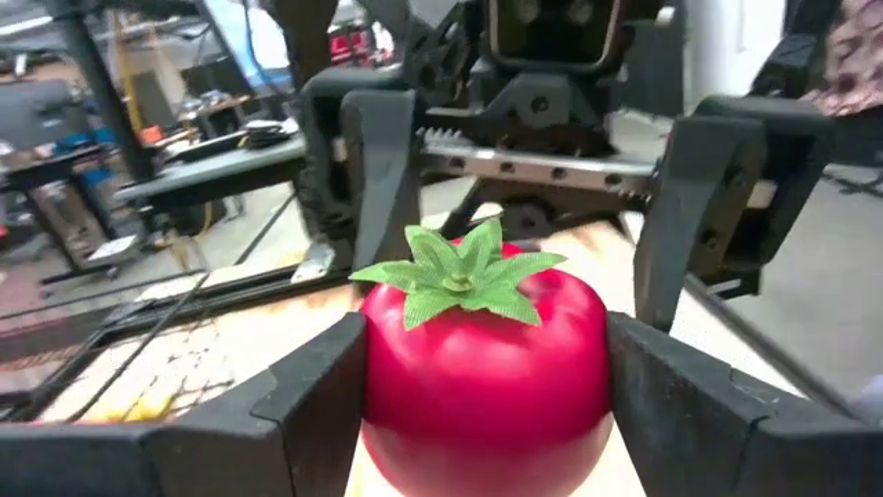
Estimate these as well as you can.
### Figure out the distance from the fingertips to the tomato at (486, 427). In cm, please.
2.9 centimeters.

